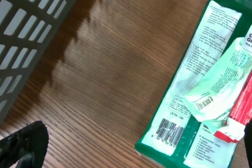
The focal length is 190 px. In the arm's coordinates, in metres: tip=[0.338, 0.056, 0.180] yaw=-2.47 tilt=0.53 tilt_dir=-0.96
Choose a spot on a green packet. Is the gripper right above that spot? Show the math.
Green packet: at (222, 93)
Where the gripper would land: (141, 96)
Offset right in the picture ≈ 0.104 m
Offset up in the picture ≈ 0.008 m
Picture right, in the arm's axes = (cos(yaw), sin(yaw)) = (cos(-2.47), sin(-2.47)) = (-0.783, -0.622)
Picture up, in the arm's axes = (-sin(yaw), cos(yaw)) = (0.622, -0.783)
Move = offset right · picture right + offset up · picture up = 0.104 · (-0.783, -0.622) + 0.008 · (0.622, -0.783) = (-0.076, -0.071) m
Goal = tip + move = (0.338, 0.056) + (-0.076, -0.071) = (0.262, -0.015) m
Distance to move = √((-0.076)² + (-0.071)²) = 0.104 m
Lined up (within 0.02 m)? 0.104 ≥ 0.02, so no
